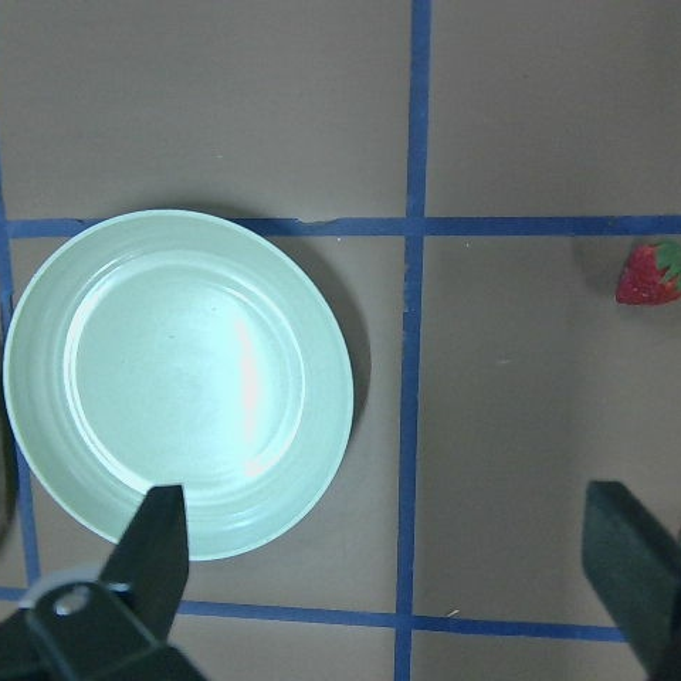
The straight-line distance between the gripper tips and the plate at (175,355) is 24.1 centimeters.
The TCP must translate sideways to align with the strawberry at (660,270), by 13.8 centimeters right.
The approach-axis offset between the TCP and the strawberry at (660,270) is 16.9 centimeters.
